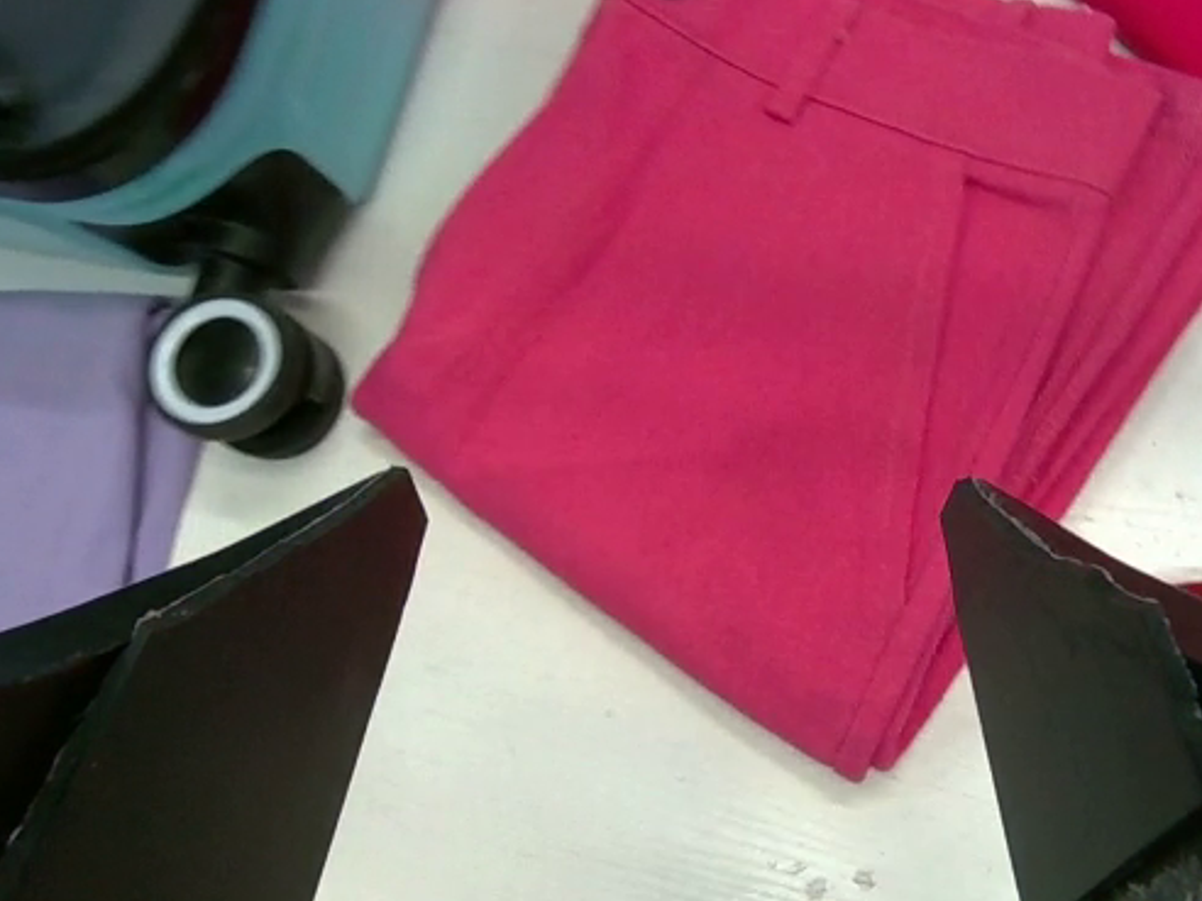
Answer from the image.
Input: How wide does the hand have to open to take the luggage wheel at pixel (243, 379)?
1: 11 cm 2: 7 cm
Output: 2: 7 cm
Input: What's the depth of the luggage wheel at pixel (243, 379) in this frame?
1: 33 cm 2: 58 cm 3: 179 cm 4: 102 cm
Output: 1: 33 cm
